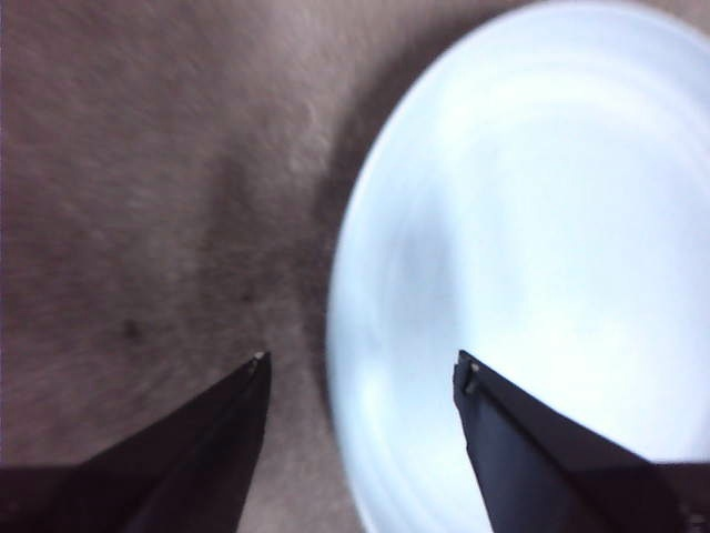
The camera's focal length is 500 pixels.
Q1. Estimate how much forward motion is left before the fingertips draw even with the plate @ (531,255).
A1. 1.8 in

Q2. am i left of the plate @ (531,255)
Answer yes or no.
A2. yes

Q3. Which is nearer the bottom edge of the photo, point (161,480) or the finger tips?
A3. point (161,480)

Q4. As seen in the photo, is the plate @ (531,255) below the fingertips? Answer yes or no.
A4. no

